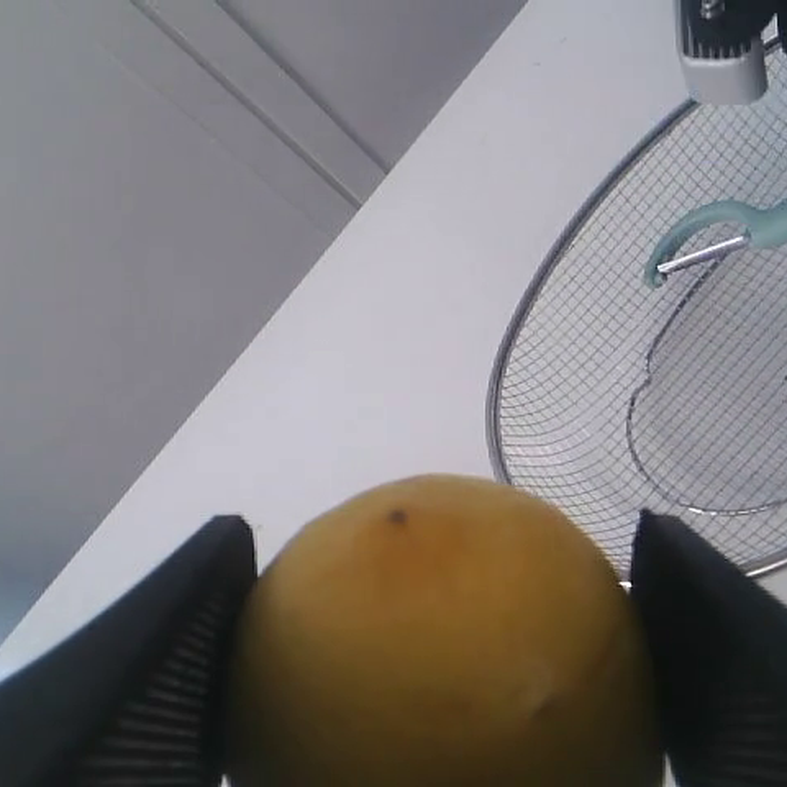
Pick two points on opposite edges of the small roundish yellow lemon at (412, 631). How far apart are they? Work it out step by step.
Actual size ≈ 4.9 cm
Edge pixels: (238, 631), (638, 631)
Size in pixels = 638 - 238 = 400 px
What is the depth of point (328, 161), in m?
1.052
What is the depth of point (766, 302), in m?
0.405
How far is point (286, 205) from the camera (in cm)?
104.9
